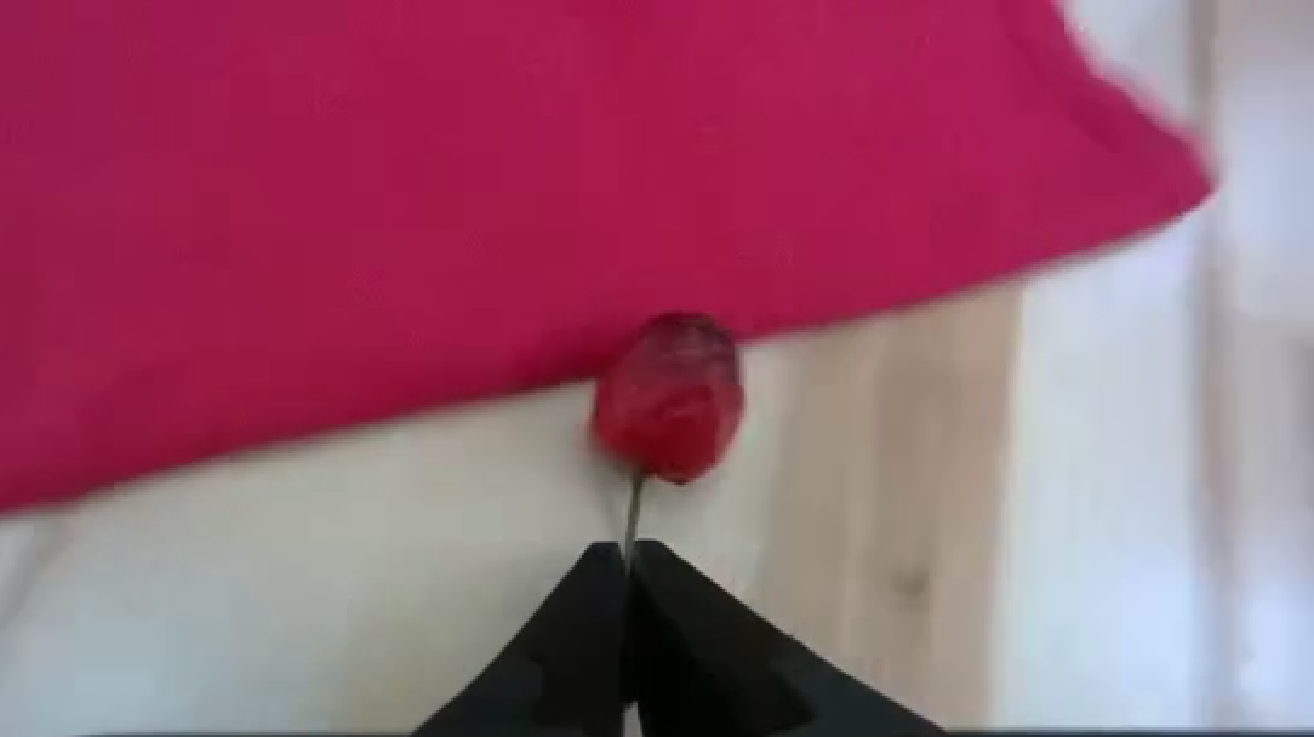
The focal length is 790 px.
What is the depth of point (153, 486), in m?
0.099
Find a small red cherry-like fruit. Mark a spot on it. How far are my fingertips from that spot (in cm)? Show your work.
Where the fingertips would meet: at (621, 579), depth: about 11.0 cm
Small red cherry-like fruit: at (670, 396), depth: about 10.1 cm
Ahead = object depth - fingertip depth = 10.1 - 11.0 = -0.9 cm
Right of the fingertips: about 0.5 cm
Down from the fingertips: about -2.5 cm
Straight-line distance = sqrt(ahead^2 + right^2 + down^2) = sqrt((-0.9)^2 + 0.5^2 + (-2.5)^2) = 2.7 cm
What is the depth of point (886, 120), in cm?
13.5
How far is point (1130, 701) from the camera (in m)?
0.109
